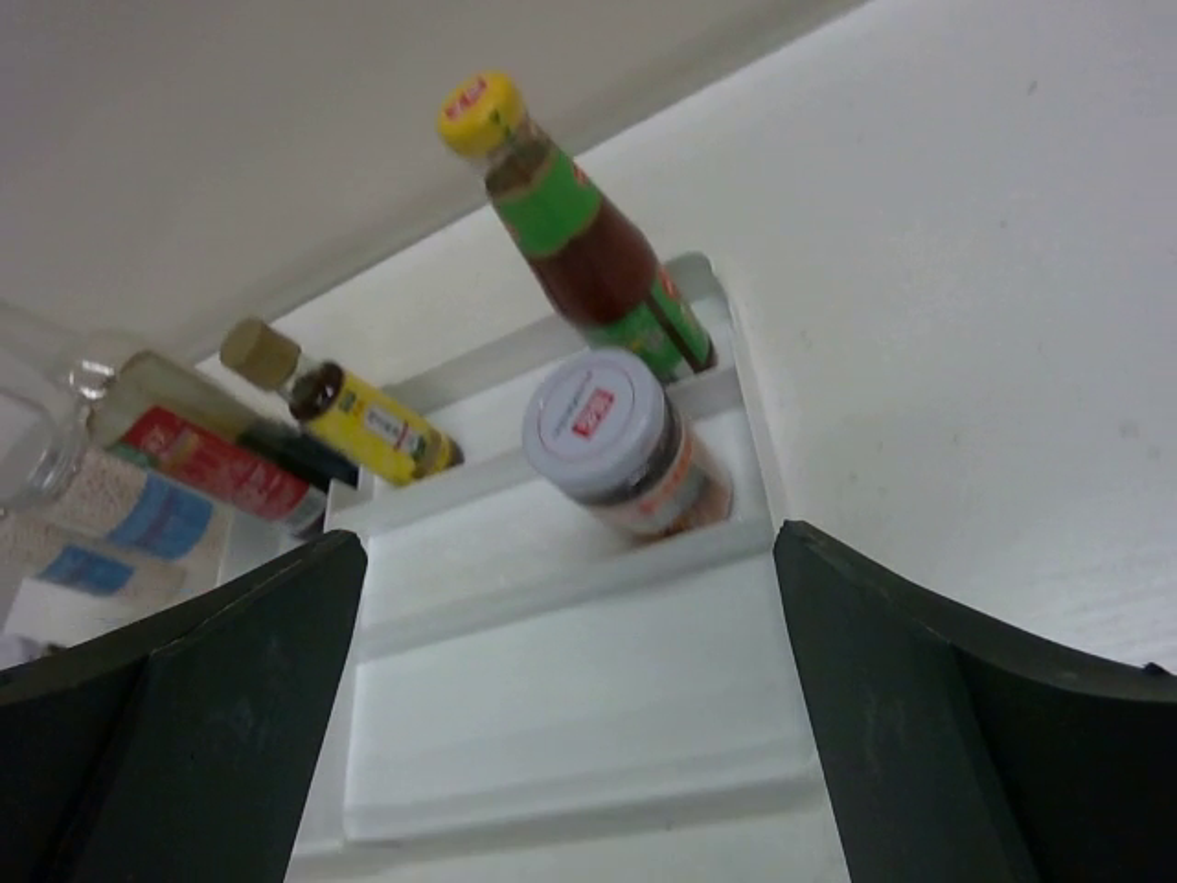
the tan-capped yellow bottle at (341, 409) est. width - 3.8 cm
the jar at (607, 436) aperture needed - 5.6 cm
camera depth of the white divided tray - 35.6 cm
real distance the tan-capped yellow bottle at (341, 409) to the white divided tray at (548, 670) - 17.0 cm
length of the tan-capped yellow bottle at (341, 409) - 13.6 cm
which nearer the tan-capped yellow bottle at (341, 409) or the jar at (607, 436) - the jar
